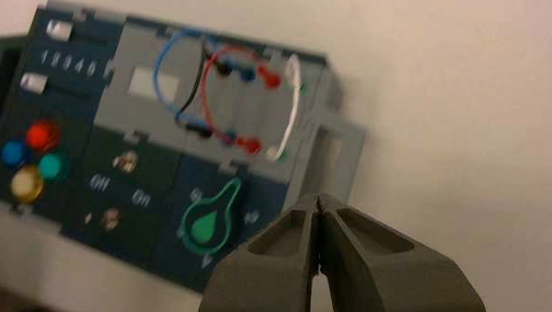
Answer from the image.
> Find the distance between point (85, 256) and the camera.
Point (85, 256) has a depth from the camera of 47.0 cm.
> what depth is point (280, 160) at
In camera coordinates, point (280, 160) has a depth of 32.1 cm.
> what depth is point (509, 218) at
The range from the camera to point (509, 218) is 34.5 cm.
